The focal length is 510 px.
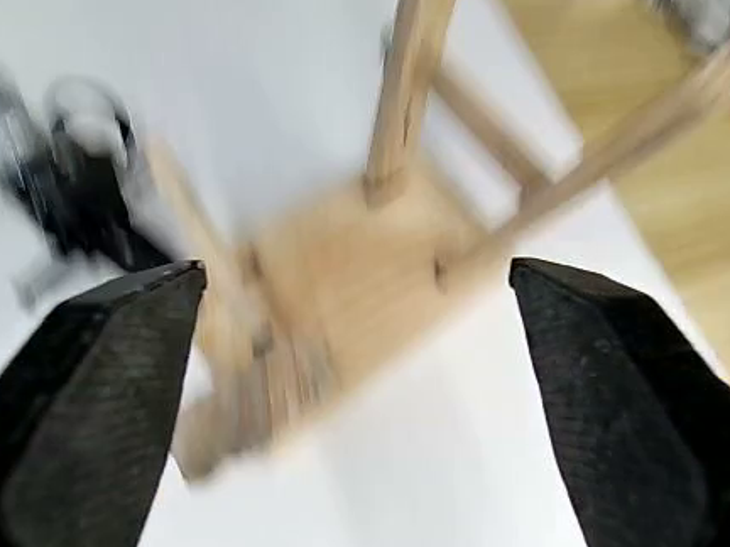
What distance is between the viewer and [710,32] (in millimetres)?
615

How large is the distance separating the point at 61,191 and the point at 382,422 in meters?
0.259

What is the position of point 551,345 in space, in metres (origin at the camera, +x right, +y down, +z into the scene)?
(0.032, 0.012, 0.089)

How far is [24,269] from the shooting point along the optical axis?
36.0cm

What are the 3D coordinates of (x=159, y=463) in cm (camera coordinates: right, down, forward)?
(-3.4, 3.1, 8.4)

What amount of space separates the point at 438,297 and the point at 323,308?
85mm

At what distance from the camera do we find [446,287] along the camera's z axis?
38.2 centimetres

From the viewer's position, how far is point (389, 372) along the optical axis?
0.372 metres

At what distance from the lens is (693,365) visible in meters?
0.062

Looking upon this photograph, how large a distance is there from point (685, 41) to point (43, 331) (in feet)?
2.464

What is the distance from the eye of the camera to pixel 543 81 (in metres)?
0.534

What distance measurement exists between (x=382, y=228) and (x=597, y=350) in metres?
0.330

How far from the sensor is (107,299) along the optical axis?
0.234 feet

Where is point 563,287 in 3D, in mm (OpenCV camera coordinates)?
(32, 2, 83)

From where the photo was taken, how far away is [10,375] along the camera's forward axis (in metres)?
0.059

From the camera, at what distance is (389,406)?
1.187 ft
